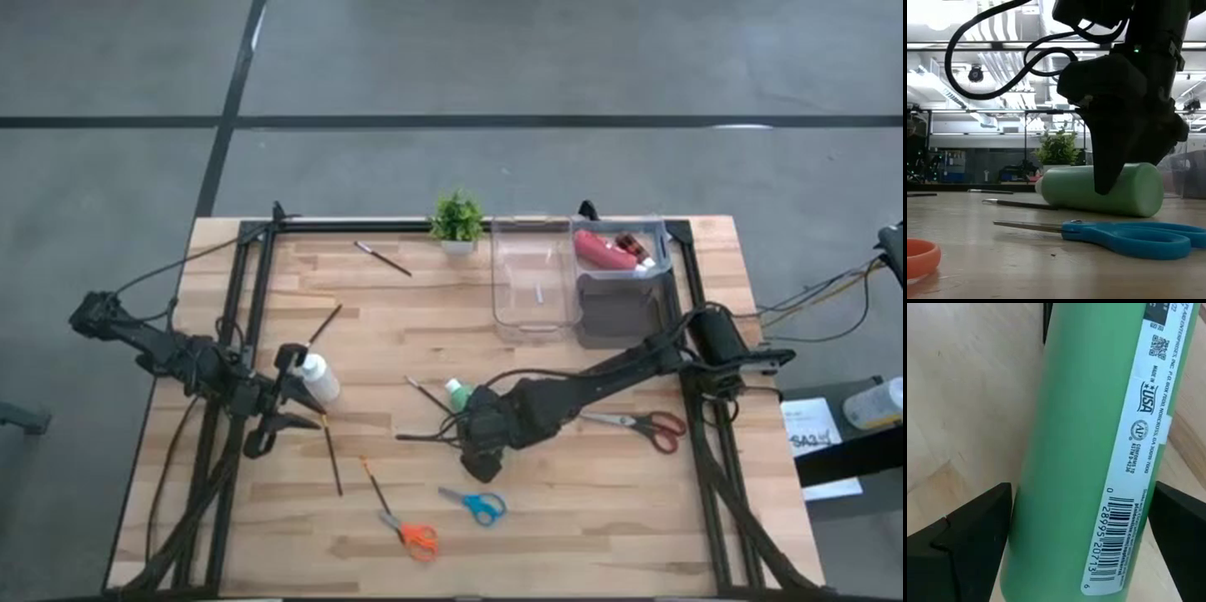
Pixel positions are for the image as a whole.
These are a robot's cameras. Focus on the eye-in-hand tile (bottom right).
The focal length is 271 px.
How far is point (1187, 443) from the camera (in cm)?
12.4
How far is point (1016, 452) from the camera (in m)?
0.130
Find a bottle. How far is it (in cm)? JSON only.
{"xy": [1085, 428], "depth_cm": 7.8}
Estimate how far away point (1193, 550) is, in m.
0.076
